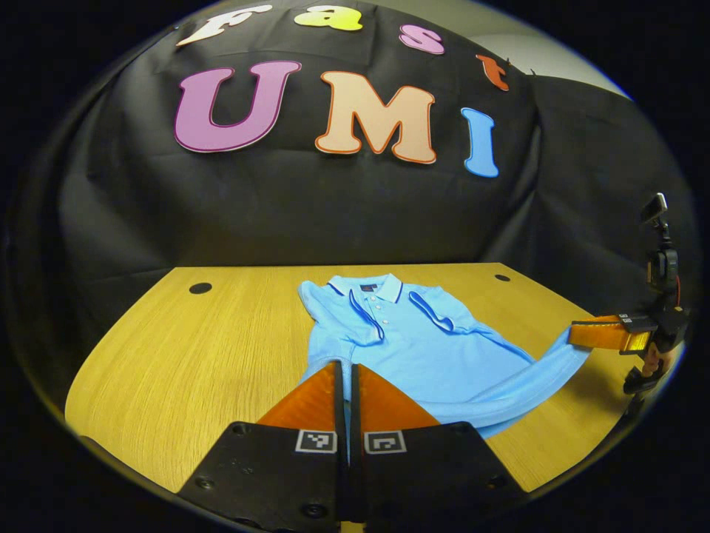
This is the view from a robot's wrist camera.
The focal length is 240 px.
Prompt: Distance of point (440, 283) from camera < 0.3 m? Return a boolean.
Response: false

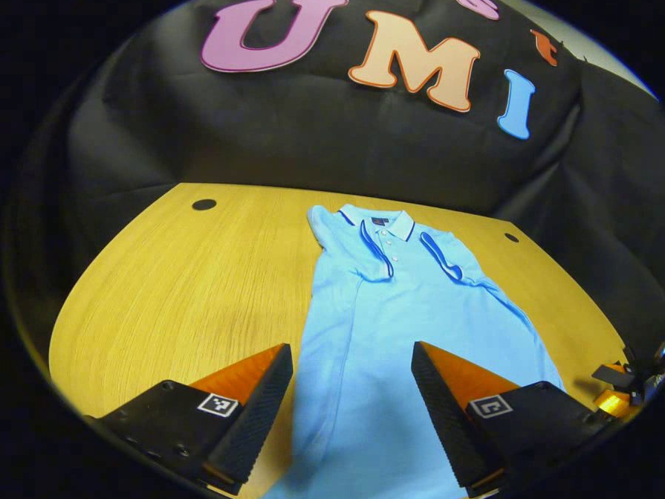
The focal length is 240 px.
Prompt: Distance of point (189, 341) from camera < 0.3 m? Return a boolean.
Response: true

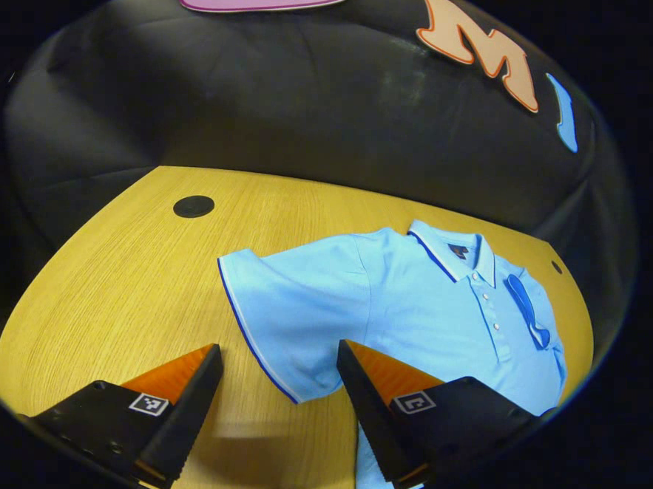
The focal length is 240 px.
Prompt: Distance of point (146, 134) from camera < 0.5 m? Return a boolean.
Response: true

